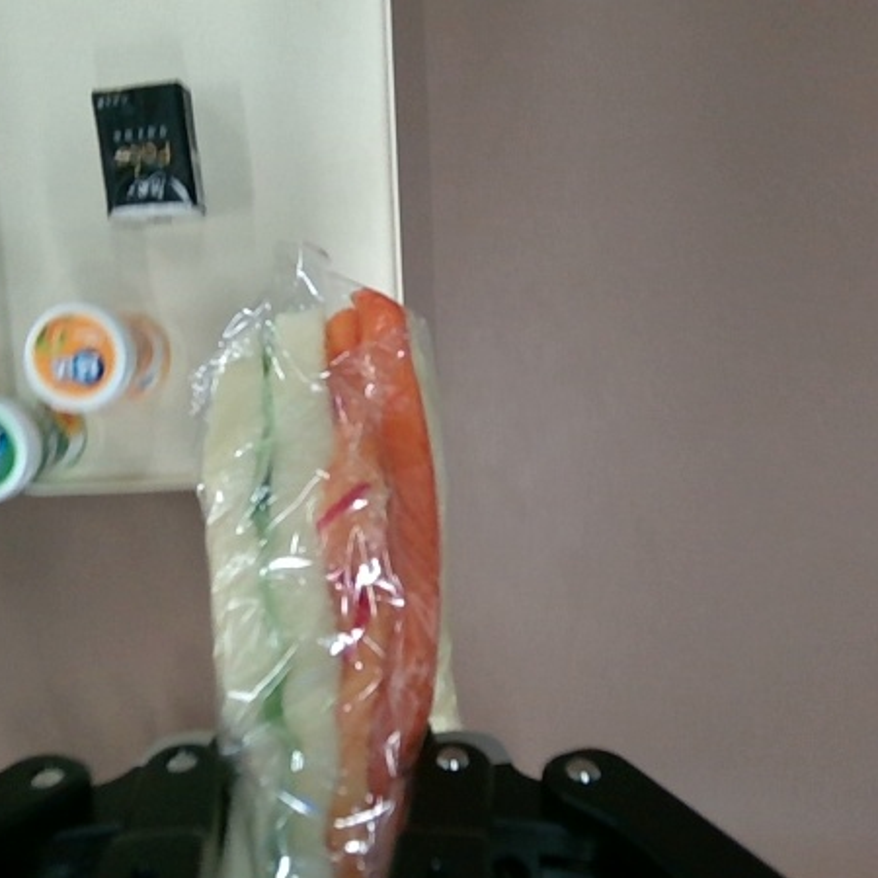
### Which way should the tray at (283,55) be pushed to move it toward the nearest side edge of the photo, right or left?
left

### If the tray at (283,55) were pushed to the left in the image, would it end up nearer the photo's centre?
no

